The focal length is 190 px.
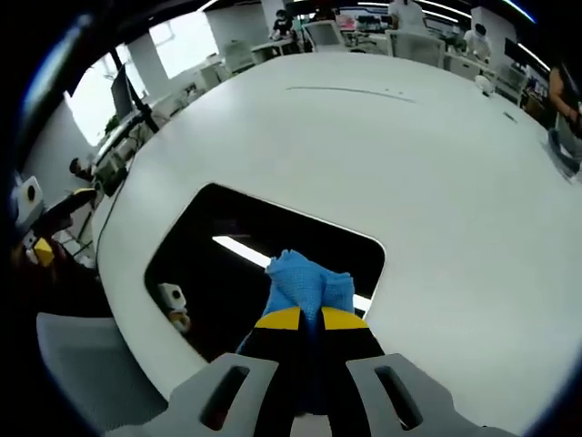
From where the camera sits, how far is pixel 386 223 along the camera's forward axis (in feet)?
0.525

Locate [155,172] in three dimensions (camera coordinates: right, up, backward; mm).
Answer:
(-310, 107, -304)

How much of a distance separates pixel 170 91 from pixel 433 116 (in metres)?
5.268

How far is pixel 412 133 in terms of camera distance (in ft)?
0.732

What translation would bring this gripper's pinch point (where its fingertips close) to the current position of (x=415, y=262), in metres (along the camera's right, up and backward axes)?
(0.081, 0.023, -0.009)

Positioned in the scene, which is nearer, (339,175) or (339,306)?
(339,306)

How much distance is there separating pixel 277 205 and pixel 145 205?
25.5 cm

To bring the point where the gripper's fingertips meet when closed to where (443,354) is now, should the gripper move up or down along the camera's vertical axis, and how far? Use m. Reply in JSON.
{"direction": "down", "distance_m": 0.045}

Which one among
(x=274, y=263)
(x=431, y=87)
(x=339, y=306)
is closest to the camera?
(x=339, y=306)

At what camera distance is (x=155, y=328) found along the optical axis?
139mm

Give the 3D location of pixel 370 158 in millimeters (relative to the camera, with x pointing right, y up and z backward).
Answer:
(79, 75, -206)

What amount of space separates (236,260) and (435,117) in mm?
376

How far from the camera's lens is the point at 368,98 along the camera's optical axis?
29.7 cm

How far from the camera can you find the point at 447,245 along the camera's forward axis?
13.7cm

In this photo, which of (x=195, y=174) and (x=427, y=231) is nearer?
(x=427, y=231)

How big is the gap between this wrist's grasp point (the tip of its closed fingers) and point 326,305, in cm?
2.0

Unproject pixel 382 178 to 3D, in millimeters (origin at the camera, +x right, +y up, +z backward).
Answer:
(84, 47, -187)

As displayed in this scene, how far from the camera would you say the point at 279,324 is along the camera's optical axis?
0.277ft

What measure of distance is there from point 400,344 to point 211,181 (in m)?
0.275

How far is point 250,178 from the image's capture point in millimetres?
221

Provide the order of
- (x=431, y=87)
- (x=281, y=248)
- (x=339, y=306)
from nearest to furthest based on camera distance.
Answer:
(x=339, y=306)
(x=281, y=248)
(x=431, y=87)

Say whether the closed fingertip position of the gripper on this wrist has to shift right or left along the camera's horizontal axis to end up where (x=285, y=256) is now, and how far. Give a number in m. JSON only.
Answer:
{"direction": "left", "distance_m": 0.025}

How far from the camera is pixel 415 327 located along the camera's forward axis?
11.1 cm

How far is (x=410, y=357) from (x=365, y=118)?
0.998 ft

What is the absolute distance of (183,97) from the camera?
3311 mm

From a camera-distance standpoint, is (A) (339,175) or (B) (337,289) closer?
(B) (337,289)

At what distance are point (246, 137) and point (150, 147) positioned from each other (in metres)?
0.410
